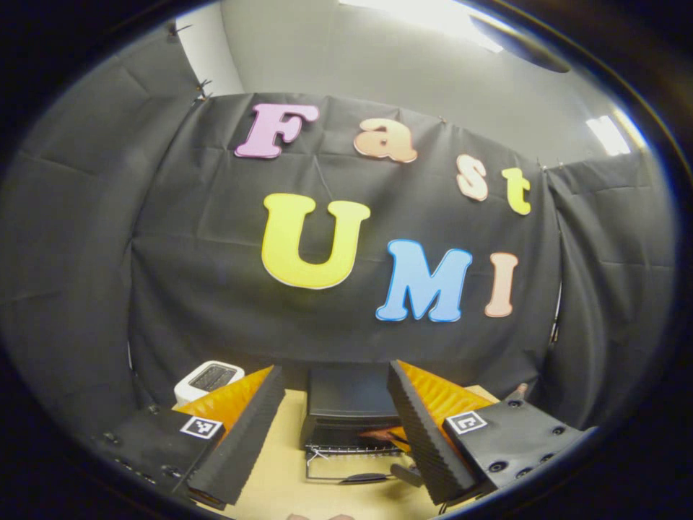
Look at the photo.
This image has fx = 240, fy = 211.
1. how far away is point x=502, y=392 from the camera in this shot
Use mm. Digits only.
837
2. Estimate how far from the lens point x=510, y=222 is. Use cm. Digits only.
89.3
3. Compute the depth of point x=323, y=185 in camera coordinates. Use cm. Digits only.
76.8
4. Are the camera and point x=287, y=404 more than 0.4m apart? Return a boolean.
True
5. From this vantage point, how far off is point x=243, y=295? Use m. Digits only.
0.698
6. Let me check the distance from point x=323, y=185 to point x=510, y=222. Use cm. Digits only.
88.8
